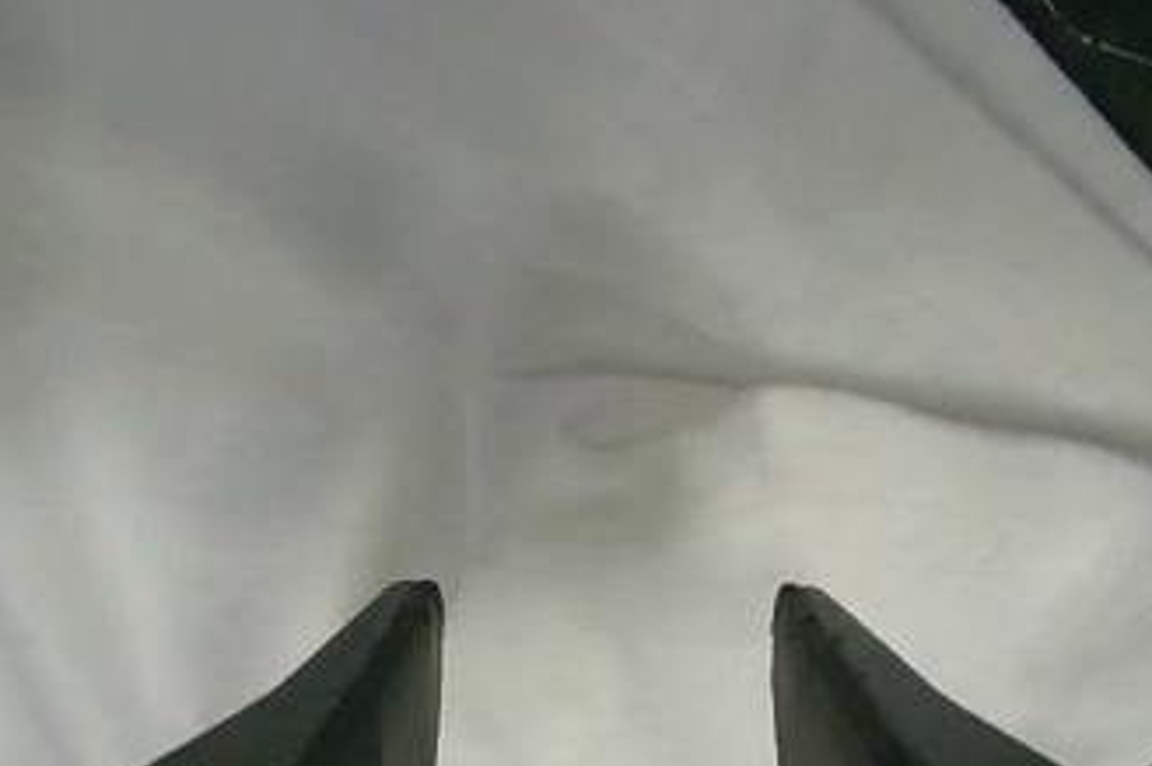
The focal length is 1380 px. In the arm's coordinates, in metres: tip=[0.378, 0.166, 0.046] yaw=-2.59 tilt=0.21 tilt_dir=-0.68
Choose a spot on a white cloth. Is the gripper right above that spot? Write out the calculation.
White cloth: pixel (190, 117)
Going straight down, the gripper lands at: (625, 411)
Offset right in the picture ≈ -0.048 m
Offset up in the picture ≈ 0.042 m
Picture right, in the arm's axes = (cos(yaw), sin(yaw)) = (cos(-2.59), sin(-2.59)) = (-0.852, -0.524)
Picture up, in the arm's axes = (-sin(yaw), cos(yaw)) = (0.524, -0.852)
Move = offset right · picture right + offset up · picture up = -0.048 · (-0.852, -0.524) + 0.042 · (0.524, -0.852) = (0.063, -0.011) m
Target = tip + move = (0.378, 0.166) + (0.063, -0.011) = (0.441, 0.155) m
Distance to move = √(0.063² + (-0.011)²) = 0.064 m
Lined up (within 0.02 m)? 0.064 ≥ 0.02, so no
